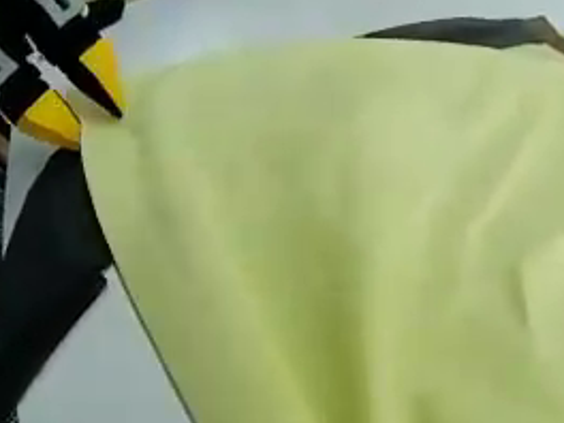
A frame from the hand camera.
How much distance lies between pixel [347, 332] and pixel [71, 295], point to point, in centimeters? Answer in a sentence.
The 3D distance between pixel [347, 332] and pixel [71, 295] comes to 11.8 centimeters.

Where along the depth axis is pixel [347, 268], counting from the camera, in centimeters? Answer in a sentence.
From the look of it, pixel [347, 268] is 15.6 centimeters from the camera.

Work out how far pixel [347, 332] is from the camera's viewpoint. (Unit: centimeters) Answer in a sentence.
In this image, the depth of pixel [347, 332] is roughly 13.9 centimeters.

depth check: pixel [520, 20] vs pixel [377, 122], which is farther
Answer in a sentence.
Of pixel [520, 20] and pixel [377, 122], the one farther from the camera is pixel [520, 20].

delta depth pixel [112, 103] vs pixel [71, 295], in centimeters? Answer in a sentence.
From the camera, pixel [112, 103] is more distant than pixel [71, 295] by 7.3 centimeters.

